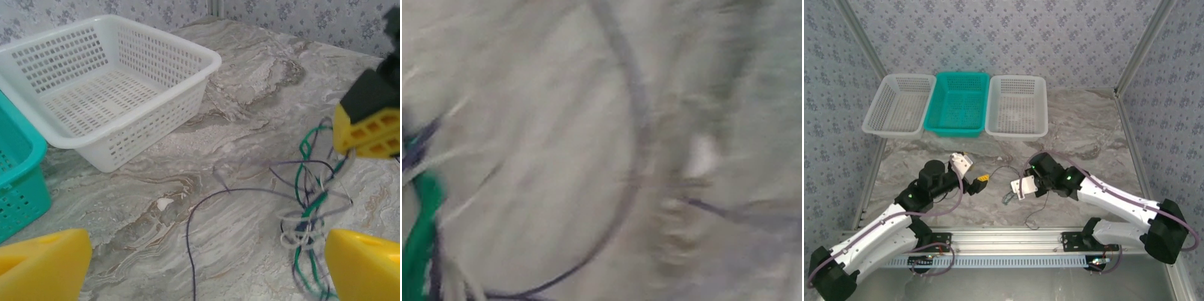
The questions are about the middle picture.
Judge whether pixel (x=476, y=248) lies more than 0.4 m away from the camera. no
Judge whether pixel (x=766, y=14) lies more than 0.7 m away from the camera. no
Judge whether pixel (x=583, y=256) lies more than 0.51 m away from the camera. no
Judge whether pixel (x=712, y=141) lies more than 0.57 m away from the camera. no
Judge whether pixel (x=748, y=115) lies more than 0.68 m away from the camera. no
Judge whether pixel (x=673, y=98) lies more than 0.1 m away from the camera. yes
